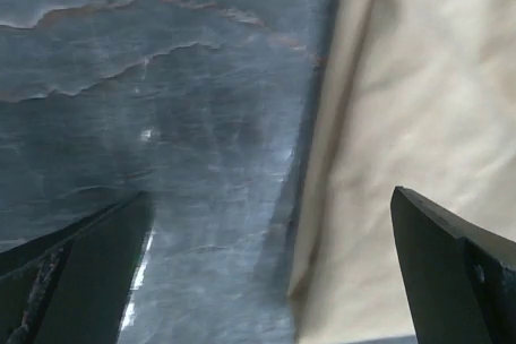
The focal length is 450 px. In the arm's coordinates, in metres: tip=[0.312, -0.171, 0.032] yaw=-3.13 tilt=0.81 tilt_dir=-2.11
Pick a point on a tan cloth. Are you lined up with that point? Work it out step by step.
Tan cloth: at (472, 87)
Going straight down, the gripper lands at: (235, 184)
Offset right in the picture ≈ 0.113 m
Offset up in the picture ≈ 0.034 m
Picture right, in the arm's axes = (cos(yaw), sin(yaw)) = (cos(-3.13), sin(-3.13)) = (-1.000, -0.012)
Picture up, in the arm's axes = (-sin(yaw), cos(yaw)) = (0.012, -1.000)
Move = offset right × picture right + offset up × picture up = 0.113 × (-1.000, -0.012) + 0.034 × (0.012, -1.000) = (-0.113, -0.035) m
New position = tip + move = (0.312, -0.171) + (-0.113, -0.035) = (0.199, -0.206) m
Length of the move = √((-0.113)² + (-0.035)²) = 0.118 m
Lined up (within 0.02 m)? 0.118 ≥ 0.02, so no
